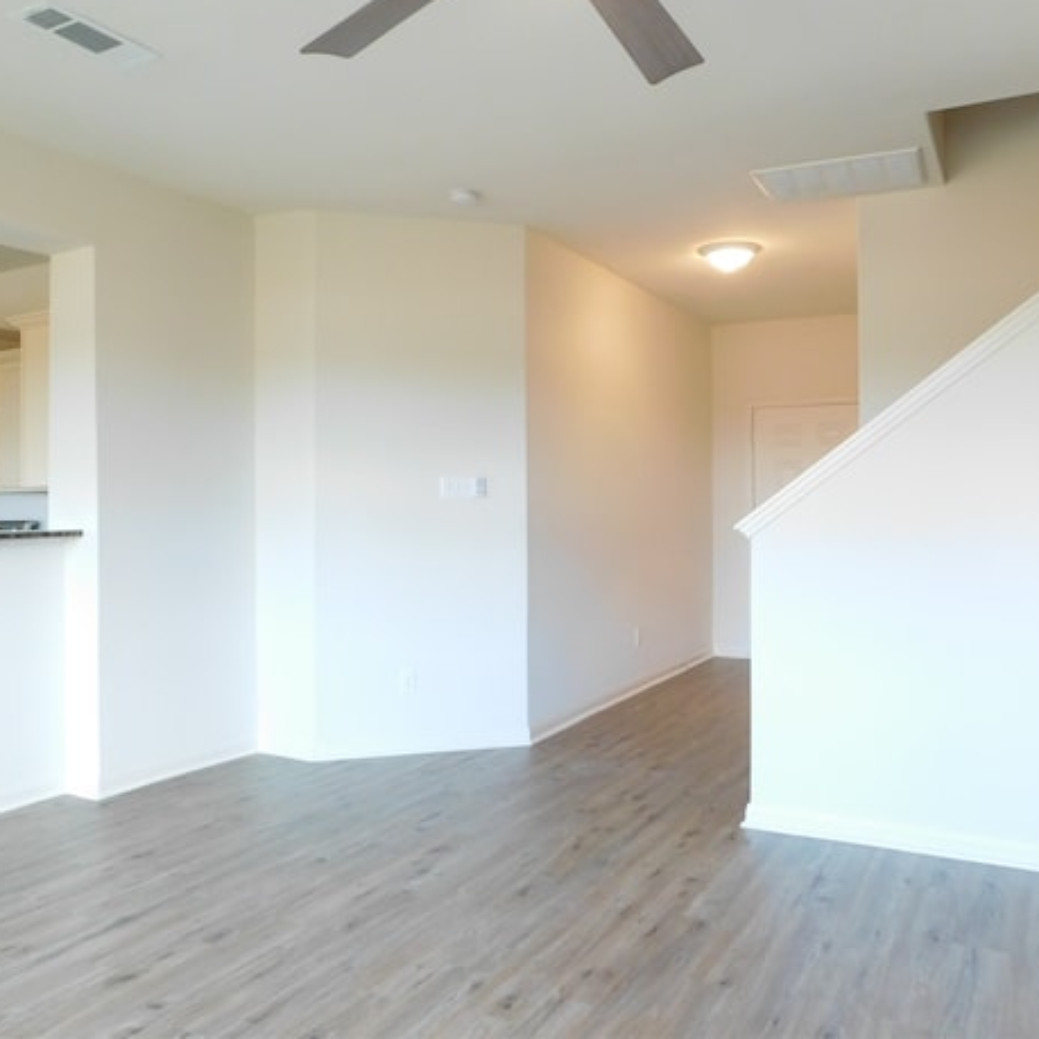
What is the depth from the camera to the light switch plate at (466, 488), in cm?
463.3
